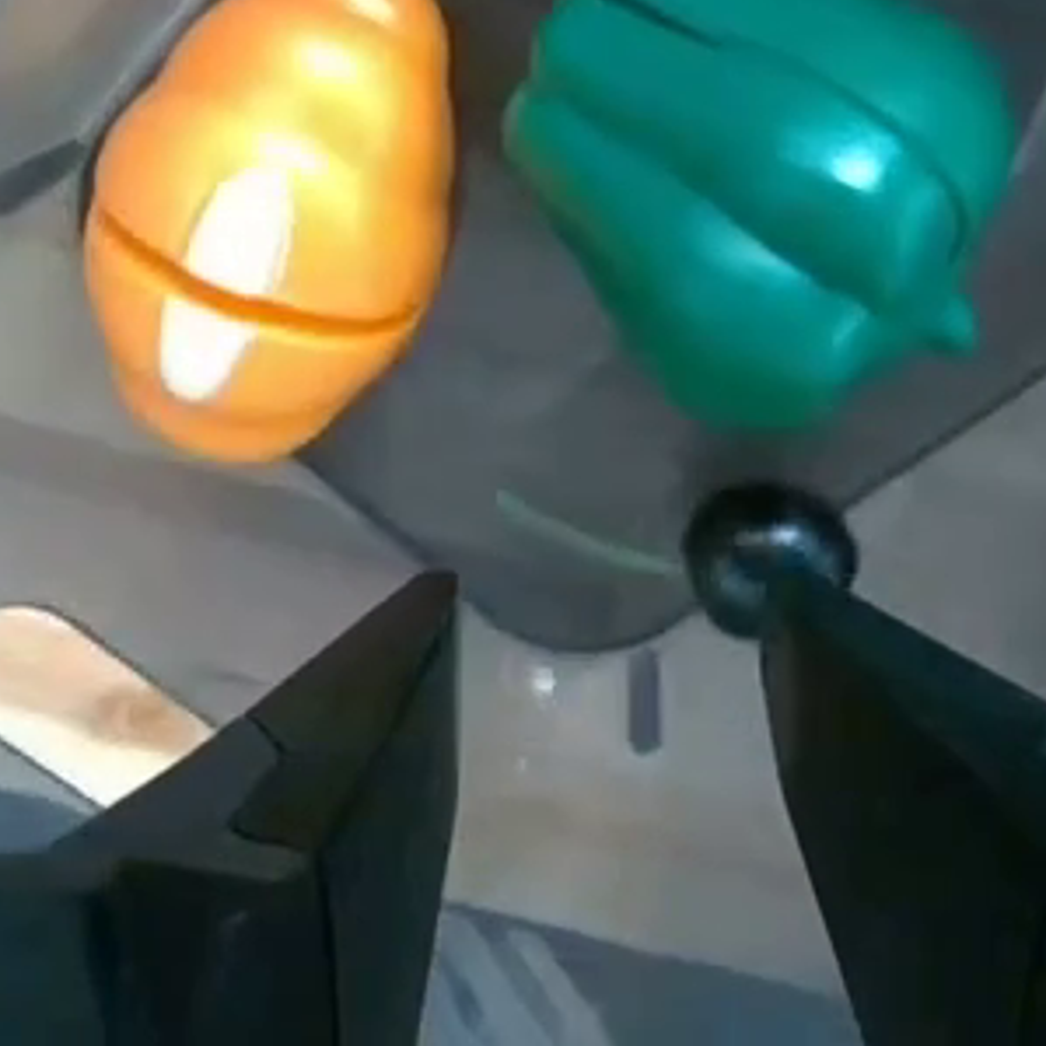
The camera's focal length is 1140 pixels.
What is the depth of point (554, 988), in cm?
24.0
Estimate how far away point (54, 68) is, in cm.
16.0
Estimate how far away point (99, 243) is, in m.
0.136
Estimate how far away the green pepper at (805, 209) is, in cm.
12.3
